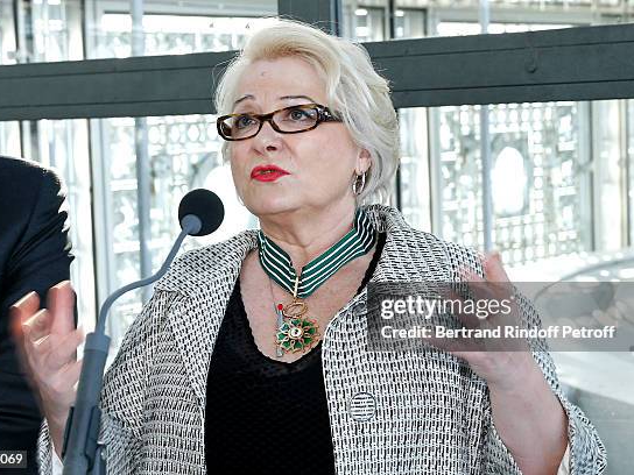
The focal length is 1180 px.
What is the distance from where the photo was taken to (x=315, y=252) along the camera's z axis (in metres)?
2.36

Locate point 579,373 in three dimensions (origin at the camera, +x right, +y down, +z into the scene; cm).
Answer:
(59, 31, 267)

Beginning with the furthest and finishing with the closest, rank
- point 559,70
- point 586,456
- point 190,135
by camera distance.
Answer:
point 190,135 > point 559,70 > point 586,456

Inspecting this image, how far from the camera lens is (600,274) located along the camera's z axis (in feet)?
8.73

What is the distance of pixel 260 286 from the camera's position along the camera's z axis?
2.37 metres

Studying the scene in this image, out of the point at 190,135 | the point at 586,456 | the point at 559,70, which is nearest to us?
the point at 586,456

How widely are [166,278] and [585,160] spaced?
1000mm

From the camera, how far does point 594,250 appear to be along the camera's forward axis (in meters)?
2.67

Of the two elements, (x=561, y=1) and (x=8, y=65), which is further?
(x=8, y=65)

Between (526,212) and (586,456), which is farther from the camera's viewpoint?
(526,212)

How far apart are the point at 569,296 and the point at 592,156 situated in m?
0.32

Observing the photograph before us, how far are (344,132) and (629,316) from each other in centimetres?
78

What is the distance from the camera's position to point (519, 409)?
203 cm

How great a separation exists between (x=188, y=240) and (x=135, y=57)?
54 cm

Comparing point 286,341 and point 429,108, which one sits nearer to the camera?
point 286,341

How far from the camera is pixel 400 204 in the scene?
2.95 m

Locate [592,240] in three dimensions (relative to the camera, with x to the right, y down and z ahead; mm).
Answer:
(623, 7, 2677)

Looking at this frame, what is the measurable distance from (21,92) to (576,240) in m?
1.69

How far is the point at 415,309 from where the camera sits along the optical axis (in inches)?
86.5

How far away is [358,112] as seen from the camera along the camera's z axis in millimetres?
2312

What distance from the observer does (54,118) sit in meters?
3.36

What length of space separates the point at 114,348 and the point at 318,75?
1.48 m

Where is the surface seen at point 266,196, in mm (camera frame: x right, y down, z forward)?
(-97, -79, 2253)
